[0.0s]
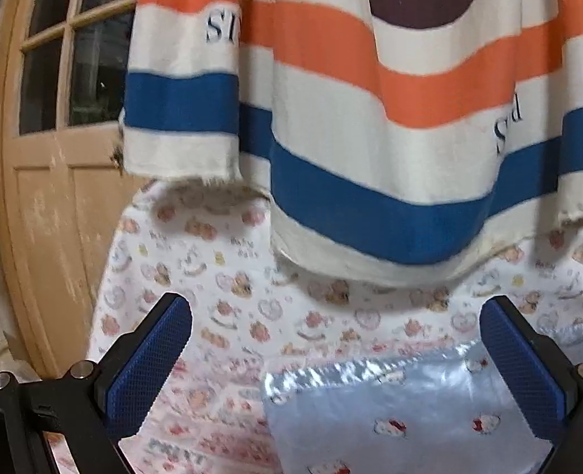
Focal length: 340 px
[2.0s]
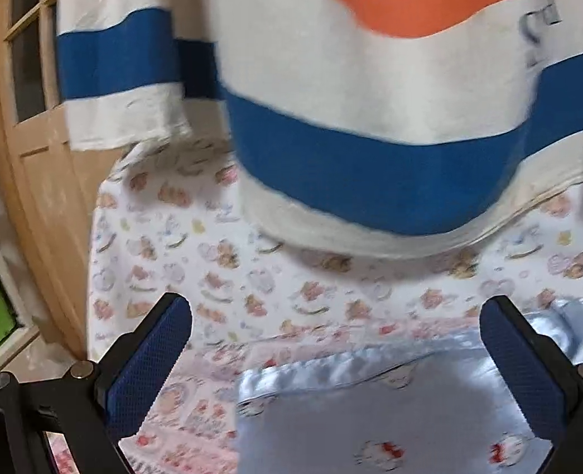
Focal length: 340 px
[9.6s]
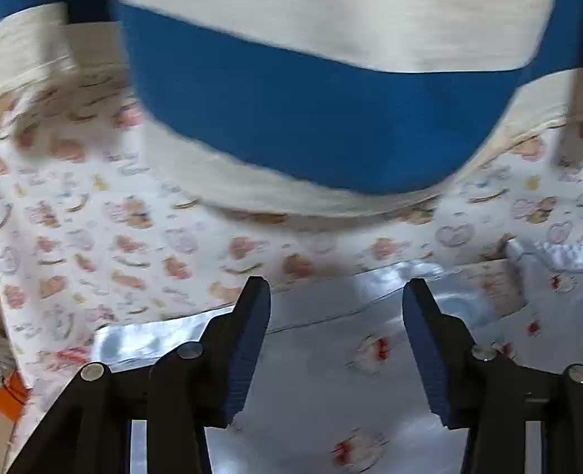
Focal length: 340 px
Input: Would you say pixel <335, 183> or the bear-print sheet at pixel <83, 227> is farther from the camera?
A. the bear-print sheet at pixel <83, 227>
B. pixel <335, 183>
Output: A. the bear-print sheet at pixel <83, 227>
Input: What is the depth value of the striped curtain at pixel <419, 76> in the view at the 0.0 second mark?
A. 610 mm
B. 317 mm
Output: B. 317 mm
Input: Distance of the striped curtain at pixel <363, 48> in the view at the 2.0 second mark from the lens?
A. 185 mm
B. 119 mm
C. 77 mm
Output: A. 185 mm
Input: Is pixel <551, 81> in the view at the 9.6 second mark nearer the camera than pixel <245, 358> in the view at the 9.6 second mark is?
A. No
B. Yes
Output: A. No
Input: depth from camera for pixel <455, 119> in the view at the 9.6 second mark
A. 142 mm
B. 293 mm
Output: A. 142 mm
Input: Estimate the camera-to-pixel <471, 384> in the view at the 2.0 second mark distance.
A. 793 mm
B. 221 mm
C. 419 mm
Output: B. 221 mm
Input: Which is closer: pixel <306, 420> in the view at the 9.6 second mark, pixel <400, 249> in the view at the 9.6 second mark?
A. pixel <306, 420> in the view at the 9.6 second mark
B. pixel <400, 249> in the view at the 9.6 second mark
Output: A. pixel <306, 420> in the view at the 9.6 second mark
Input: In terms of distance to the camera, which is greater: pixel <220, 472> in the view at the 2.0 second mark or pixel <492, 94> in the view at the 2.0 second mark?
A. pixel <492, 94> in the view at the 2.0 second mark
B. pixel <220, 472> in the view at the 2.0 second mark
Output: B. pixel <220, 472> in the view at the 2.0 second mark
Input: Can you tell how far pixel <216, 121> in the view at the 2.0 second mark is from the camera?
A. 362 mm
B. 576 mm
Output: A. 362 mm
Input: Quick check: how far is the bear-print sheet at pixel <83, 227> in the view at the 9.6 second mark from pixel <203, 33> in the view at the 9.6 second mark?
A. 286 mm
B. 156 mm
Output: A. 286 mm
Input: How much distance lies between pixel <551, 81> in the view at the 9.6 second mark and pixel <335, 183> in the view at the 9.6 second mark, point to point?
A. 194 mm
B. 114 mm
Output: A. 194 mm
